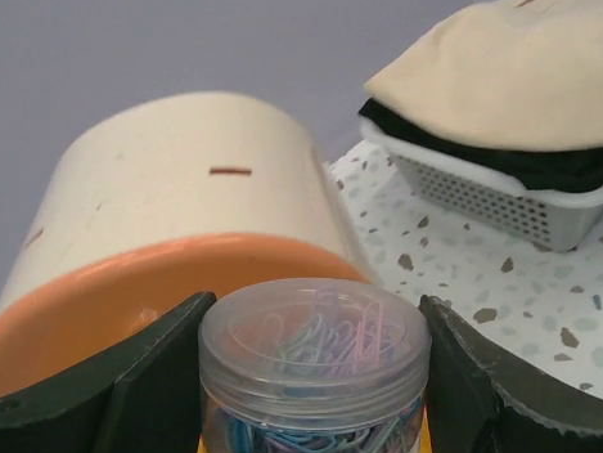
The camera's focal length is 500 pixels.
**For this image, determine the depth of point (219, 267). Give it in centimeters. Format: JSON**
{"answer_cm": 23.3}

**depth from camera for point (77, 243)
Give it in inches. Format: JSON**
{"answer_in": 9.7}

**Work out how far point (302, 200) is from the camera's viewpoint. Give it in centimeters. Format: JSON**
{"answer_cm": 28.0}

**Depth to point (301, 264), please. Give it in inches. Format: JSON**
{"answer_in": 9.5}

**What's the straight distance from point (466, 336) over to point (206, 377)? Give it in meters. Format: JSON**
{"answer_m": 0.059}

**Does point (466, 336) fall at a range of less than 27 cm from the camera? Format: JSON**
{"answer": true}

